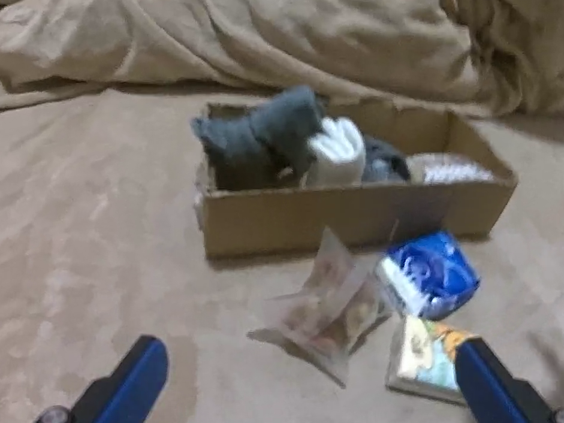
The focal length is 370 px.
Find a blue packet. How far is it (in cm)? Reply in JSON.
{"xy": [425, 274], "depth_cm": 25.8}
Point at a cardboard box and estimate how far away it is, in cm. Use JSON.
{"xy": [369, 214], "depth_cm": 26.1}
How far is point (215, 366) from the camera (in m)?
0.22
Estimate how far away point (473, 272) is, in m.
0.27
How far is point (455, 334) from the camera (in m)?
0.23
